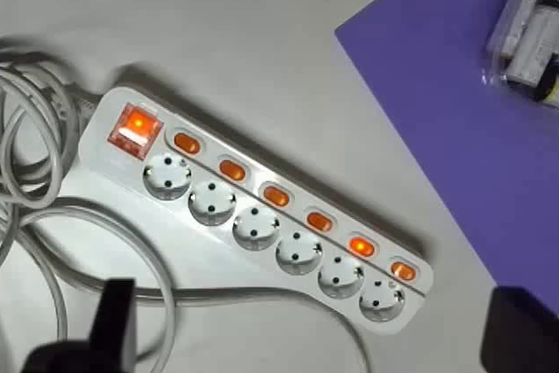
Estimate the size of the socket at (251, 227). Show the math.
True size ≈ 3.9 cm
Opposite edges: (232, 227), (278, 227)
Apparent size = 278 - 232 = 46 px
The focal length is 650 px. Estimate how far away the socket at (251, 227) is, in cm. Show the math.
Distance = focal length · true size / apparent size = 650 · 3.9 / 46 = 55.1 cm
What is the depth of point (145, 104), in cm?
50.7
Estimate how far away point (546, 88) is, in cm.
50.3
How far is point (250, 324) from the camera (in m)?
0.60
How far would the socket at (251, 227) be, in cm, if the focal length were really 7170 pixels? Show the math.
Distance = focal length · true size / apparent size = 7170 · 3.9 / 46 = 607.9 cm
